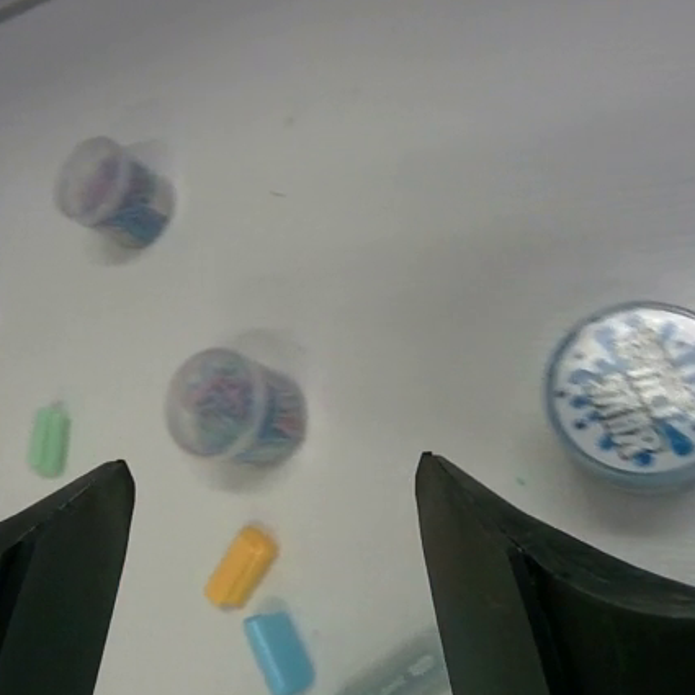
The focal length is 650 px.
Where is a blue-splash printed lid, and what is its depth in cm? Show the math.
Position in the image: (646, 376)
Edge pixels: (604, 474), (686, 312)
Size in the image = √((686 - 604)² + (474 - 312)²) = 182 px
Actual size ≈ 6.4 cm
Distance from the camera = focal length · actual size / size in the image = 650 · 6.4 / 182 = 22.9 cm
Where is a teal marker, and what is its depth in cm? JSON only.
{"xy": [385, 694], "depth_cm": 29.6}
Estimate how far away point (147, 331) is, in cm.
43.5
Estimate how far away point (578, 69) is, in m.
0.325
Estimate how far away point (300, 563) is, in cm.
34.4
